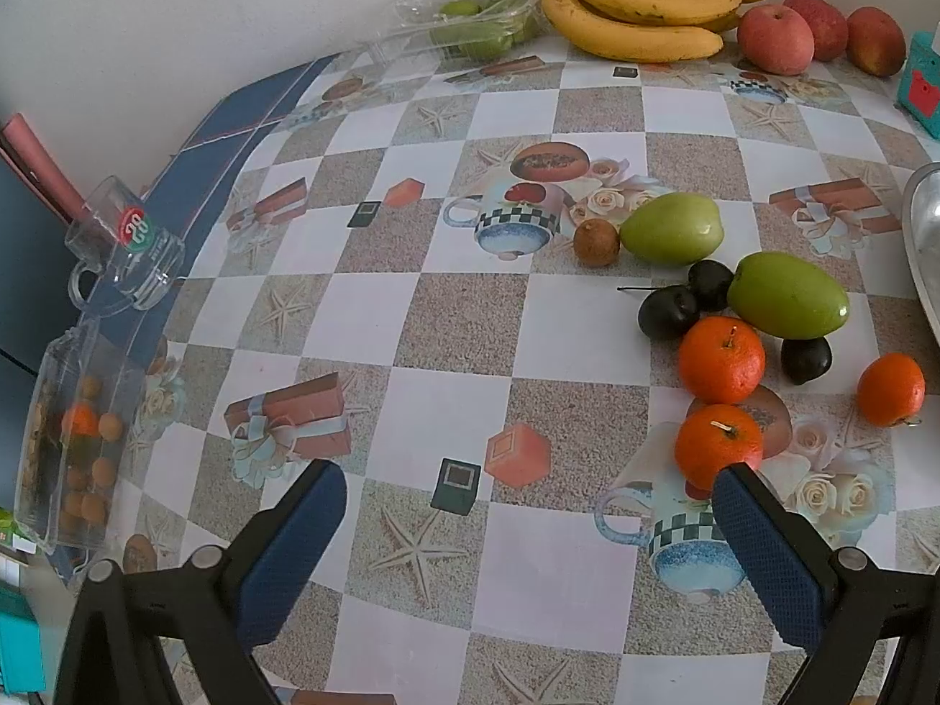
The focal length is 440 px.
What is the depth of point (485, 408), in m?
0.210
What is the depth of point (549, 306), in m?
0.232
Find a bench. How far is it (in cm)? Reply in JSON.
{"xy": [388, 322], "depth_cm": 24.5}
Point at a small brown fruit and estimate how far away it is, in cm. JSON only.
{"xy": [594, 241], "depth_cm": 22.2}
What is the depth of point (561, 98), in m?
0.314
